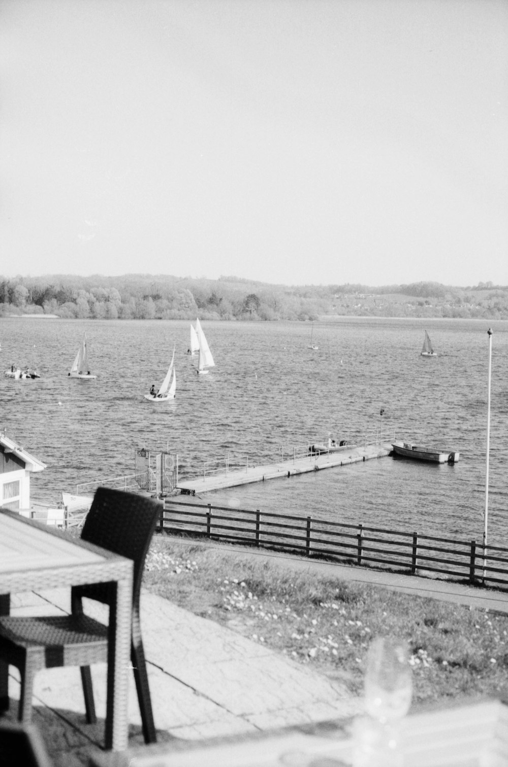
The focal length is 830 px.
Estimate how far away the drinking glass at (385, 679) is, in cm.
122.6
